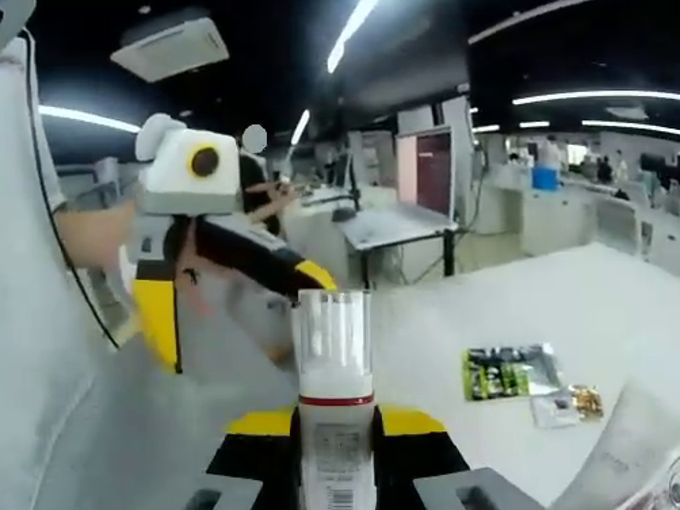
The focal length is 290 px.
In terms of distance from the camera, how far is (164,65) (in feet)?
6.77

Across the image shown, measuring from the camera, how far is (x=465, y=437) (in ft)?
0.84

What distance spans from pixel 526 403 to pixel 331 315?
0.34m

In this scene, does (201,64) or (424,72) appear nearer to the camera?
(424,72)

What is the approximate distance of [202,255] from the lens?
21.1 cm

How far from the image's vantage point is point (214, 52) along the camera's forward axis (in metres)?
2.15

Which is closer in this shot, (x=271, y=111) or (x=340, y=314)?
(x=340, y=314)

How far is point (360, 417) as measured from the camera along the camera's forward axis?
9.3 cm

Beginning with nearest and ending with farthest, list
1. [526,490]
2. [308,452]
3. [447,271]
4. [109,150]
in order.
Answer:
1. [308,452]
2. [526,490]
3. [447,271]
4. [109,150]

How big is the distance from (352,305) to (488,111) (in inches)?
220.27

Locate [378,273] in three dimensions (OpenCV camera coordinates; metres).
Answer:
(0.274, 0.133, 2.028)

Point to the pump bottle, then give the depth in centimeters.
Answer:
[335,414], 9.3 centimeters

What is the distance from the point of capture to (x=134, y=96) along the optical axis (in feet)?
8.28

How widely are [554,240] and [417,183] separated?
2290 millimetres

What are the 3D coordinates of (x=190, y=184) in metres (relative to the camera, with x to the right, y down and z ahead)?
(-0.106, -0.052, 0.182)

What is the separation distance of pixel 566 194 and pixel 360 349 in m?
3.04

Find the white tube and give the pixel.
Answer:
(622, 463)

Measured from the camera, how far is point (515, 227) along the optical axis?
311.9 cm

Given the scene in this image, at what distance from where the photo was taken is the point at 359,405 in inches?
3.69
